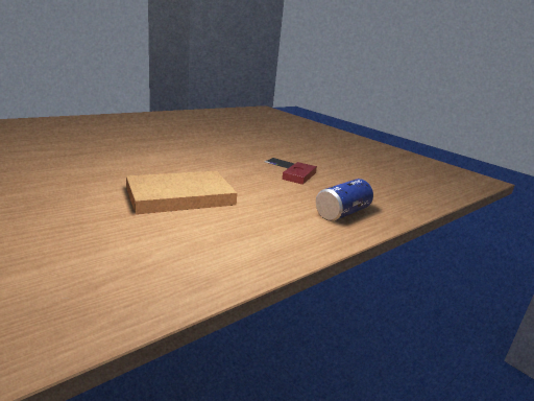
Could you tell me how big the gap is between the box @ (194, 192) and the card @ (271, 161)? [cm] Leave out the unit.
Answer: 21.9
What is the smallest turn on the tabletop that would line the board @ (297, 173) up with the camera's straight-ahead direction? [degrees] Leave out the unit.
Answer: 22
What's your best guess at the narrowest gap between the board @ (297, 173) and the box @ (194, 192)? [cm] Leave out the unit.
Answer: 16.8
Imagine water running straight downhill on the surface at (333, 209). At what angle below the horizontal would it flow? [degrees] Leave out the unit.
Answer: 90
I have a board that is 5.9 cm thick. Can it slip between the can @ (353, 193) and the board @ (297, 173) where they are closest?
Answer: yep
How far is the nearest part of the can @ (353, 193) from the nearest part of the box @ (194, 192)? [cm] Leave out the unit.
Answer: 16.1
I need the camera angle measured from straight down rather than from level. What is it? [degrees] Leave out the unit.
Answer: 67
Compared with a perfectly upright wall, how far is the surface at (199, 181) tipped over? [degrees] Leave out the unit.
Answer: 90
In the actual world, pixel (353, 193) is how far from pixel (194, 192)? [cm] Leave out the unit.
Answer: 31.8
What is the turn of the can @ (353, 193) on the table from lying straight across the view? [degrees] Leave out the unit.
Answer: 45
